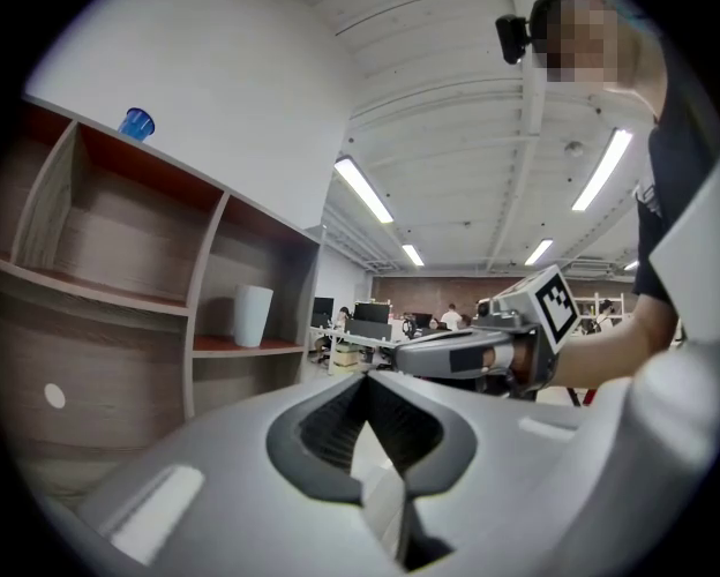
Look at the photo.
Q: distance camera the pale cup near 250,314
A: About 0.31 meters from the camera.
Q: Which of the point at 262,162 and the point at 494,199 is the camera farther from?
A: The point at 494,199 sits farther back.
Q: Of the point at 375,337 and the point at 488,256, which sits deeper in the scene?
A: The point at 488,256.
